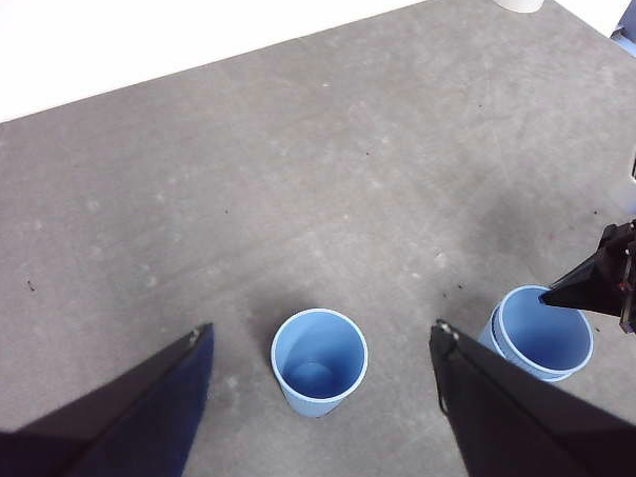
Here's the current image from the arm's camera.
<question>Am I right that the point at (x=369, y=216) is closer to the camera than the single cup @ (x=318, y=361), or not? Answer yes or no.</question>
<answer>no</answer>
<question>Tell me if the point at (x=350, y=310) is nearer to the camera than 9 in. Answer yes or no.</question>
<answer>no</answer>
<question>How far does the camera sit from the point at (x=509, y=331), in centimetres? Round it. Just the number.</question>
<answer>49</answer>
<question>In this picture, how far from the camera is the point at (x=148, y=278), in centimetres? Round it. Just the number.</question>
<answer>56</answer>
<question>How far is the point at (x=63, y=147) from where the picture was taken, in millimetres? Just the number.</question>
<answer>661</answer>
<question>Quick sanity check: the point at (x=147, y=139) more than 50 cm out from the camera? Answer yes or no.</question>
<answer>yes</answer>
